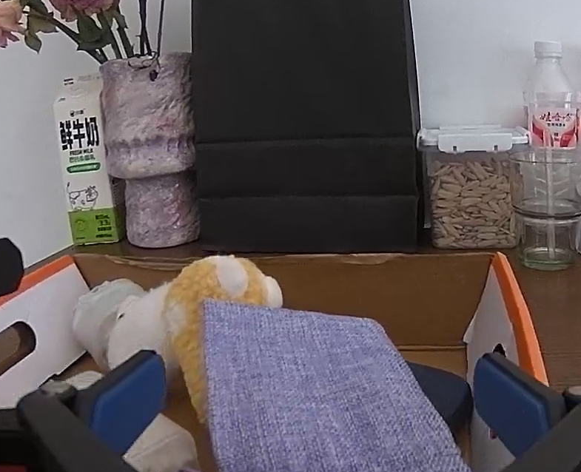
In this picture, how far from the camera is point (506,198) in m? 0.544 m
Need depth of point (400,375) from the camera. (in m) 0.240 m
Estimate the camera's range to point (149,21). (in m) 0.642 m
Report the depth value at point (331,291). (in m) 0.373 m
Distance from camera to point (317,206): does it exceed 0.8 m? no
